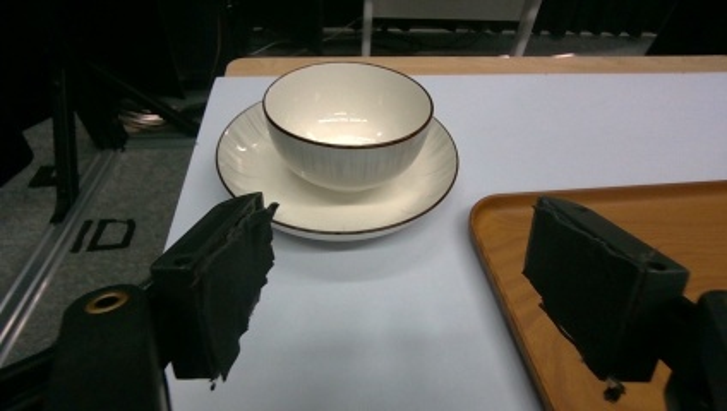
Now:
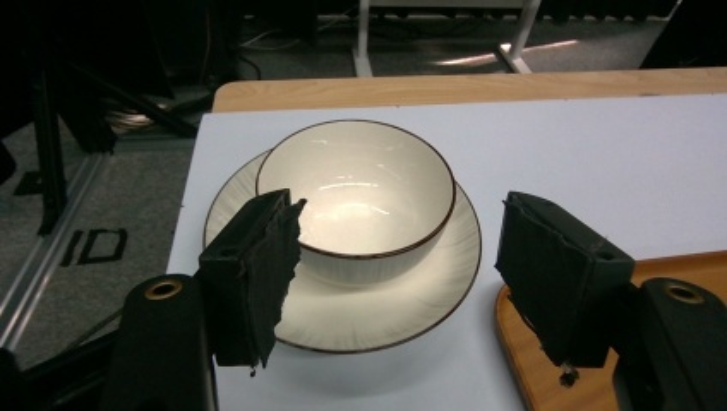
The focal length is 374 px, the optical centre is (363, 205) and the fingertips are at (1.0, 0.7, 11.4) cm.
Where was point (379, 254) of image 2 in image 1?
[365, 145]
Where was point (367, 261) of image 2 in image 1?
[355, 150]
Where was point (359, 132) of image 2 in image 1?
[353, 73]
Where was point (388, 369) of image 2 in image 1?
[372, 265]
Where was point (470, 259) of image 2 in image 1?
[447, 178]
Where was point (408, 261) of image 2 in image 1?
[391, 161]
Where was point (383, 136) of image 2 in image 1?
[374, 76]
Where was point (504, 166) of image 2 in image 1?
[486, 121]
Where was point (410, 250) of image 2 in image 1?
[391, 145]
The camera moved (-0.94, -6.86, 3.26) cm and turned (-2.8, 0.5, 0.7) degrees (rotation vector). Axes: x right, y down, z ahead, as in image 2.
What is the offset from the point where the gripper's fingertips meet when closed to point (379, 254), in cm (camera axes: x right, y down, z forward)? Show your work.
Same point in image 1: (365, 145)
Lens distortion: small
With the camera's turn undone = (365, 145) rotated by (2.8, -0.5, -0.7) degrees = (361, 126)
Parallax in y = 126 - 254 = -128 px
Pixels from centre = 126 - 205 = -79 px
Depth = (focal length * move down - pixels from centre * move ahead) / parallax = (374 * (-6.86) - (-79) * 3.26) / (-128) = (-2565.64 - (-257.54)) / (-128) = -2308.1 / (-128) = 18.0 cm
Right of the camera = (x - centre x) * depth / focal length = (379 - 363) * 18.0 / 374 = 0.8 cm
Down from the camera = (y - centre y) * depth / focal length = (254 - 205) * 18.0 / 374 = 2.4 cm
From the fingertips = (right, down, depth) - fingertips = (0.8, 2.4, 18.0) - (1.0, 0.7, 11.4) = (-0.2, 1.7, 6.6) cm
If I closed now, would that point be between the fingertips? no
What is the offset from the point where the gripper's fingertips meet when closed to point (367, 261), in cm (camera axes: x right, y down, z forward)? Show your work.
Same point in image 1: (355, 150)
Lens distortion: small
With the camera's turn undone = (355, 150) rotated by (2.8, -0.5, -0.7) degrees = (351, 131)
Parallax in y = 131 - 261 = -130 px
Pixels from centre = 131 - 205 = -74 px
Depth = (focal length * move down - pixels from centre * move ahead) / parallax = (374 * (-6.86) - (-74) * 3.26) / (-130) = (-2565.64 - (-241.24)) / (-130) = -2324.4 / (-130) = 17.9 cm
Right of the camera = (x - centre x) * depth / focal length = (367 - 363) * 17.9 / 374 = 0.2 cm
Down from the camera = (y - centre y) * depth / focal length = (261 - 205) * 17.9 / 374 = 2.7 cm
From the fingertips = (right, down, depth) - fingertips = (0.2, 2.7, 17.9) - (1.0, 0.7, 11.4) = (-0.8, 2.0, 6.5) cm
If I closed now, would that point be between the fingertips? no
